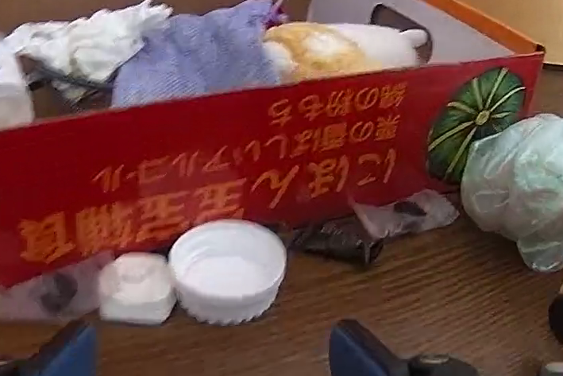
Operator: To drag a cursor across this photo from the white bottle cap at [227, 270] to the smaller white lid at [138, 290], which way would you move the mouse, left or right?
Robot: left
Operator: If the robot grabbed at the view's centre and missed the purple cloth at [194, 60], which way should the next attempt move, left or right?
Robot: left
